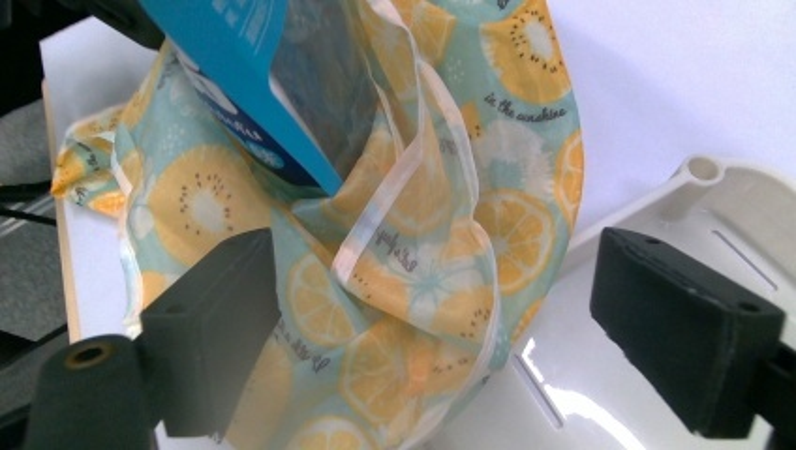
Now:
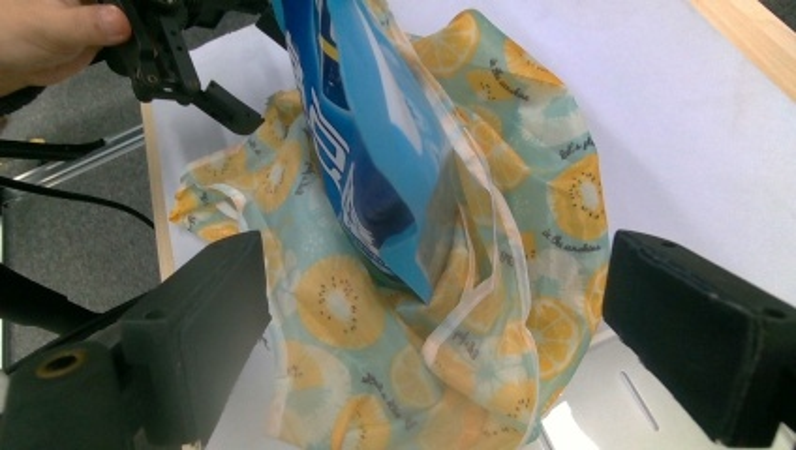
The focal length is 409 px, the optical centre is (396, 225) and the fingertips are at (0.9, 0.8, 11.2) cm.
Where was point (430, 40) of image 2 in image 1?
out of view
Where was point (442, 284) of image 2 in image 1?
[355, 172]
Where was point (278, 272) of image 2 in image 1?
[137, 190]
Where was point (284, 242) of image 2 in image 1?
[145, 152]
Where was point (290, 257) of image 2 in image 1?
[148, 165]
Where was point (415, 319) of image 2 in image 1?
[322, 225]
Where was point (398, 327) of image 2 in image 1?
[294, 232]
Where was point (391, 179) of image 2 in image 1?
out of view
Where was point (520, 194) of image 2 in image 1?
[451, 55]
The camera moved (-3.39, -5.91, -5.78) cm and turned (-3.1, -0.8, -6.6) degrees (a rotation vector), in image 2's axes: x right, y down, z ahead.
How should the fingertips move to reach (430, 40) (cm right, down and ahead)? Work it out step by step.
In image 1: out of view, so can't triangulate
Depth ≈ 24.6 cm
Right of the camera = (x − centre x) × depth / focal length = (430 − 396) × 24.6 / 409 = 2.0 cm
Down from the camera = (y − centre y) × depth / focal length = (40 − 225) × 24.6 / 409 = -11.1 cm
From the fingertips = (right, down, depth) − fingertips = (2.0, -11.1, 24.6) − (0.9, 0.8, 11.2) = (1.1, -11.9, 13.4) cm
Between the fingers? no
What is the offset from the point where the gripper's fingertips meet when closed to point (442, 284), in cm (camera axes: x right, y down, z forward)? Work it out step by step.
In image 1: (355, 172)
Lens distortion: small
Without the rotation = (355, 172) rotated by (3.1, 0.8, 6.6) degrees = (368, 145)
Disparity in y = 145 − 284 = -139 px
Pixels from centre = 145 − 225 = -80 px
Depth = (focal length × move down − pixels from centre × move ahead) / disparity = (409 × (-5.91) − (-80) × (-5.78)) / (-139) = (-2417.19 − 462.4) / (-139) = -2879.59 / (-139) = 20.7 cm
Right of the camera = (x − centre x) × depth / focal length = (442 − 396) × 20.7 / 409 = 2.3 cm
Down from the camera = (y − centre y) × depth / focal length = (284 − 225) × 20.7 / 409 = 3.0 cm
From the fingertips = (right, down, depth) − fingertips = (2.3, 3.0, 20.7) − (0.9, 0.8, 11.2) = (1.4, 2.2, 9.5) cm
Between the fingers? no
